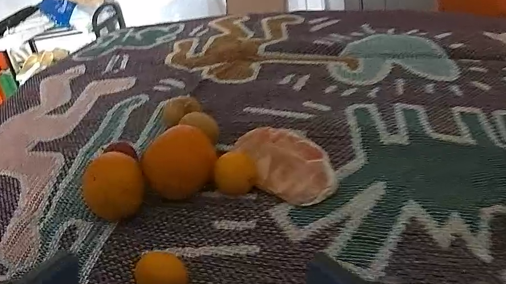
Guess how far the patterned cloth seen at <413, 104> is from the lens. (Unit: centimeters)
Approx. 27.8 centimeters.

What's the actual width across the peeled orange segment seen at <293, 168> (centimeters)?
Approx. 3.8 centimeters.

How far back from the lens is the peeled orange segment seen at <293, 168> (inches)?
Approx. 9.1 inches.

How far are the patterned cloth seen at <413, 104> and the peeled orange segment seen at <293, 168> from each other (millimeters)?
Approx. 123 millimeters.

